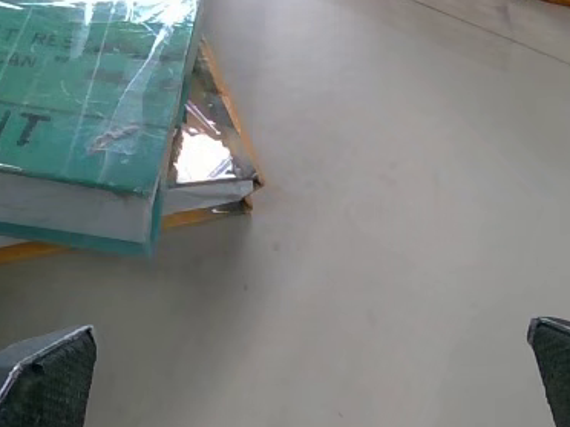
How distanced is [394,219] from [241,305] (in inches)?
2.79

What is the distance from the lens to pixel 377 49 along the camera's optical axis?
294mm

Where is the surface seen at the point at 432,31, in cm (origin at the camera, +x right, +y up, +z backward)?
(7.3, 9.0, -31.4)

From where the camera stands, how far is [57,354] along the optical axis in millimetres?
82

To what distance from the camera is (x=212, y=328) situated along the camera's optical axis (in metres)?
0.186

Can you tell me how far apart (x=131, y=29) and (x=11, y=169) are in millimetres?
56

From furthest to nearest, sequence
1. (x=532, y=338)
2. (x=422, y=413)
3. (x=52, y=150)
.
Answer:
(x=422, y=413) → (x=52, y=150) → (x=532, y=338)

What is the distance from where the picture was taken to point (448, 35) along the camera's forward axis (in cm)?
31.4

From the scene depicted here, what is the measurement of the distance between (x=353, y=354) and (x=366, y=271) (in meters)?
0.033

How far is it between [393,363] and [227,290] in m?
0.058

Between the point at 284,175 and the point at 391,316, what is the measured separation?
0.217 feet

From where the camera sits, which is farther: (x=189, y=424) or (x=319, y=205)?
(x=319, y=205)

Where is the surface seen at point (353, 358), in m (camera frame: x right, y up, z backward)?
(0.022, -0.047, -0.190)

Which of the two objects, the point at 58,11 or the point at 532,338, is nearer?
the point at 532,338

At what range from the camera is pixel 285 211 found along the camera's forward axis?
21.9 centimetres

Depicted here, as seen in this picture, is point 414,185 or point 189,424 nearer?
point 189,424

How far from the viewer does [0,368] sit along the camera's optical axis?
2.82 inches

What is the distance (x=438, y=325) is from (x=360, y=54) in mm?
141

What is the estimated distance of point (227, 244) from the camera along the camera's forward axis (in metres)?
0.205

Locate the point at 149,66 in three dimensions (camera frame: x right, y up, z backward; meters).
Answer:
(-0.035, 0.038, -0.160)

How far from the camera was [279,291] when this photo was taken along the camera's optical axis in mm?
199

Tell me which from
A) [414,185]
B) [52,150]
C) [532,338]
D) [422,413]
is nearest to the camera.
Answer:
[532,338]

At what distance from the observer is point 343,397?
0.182m
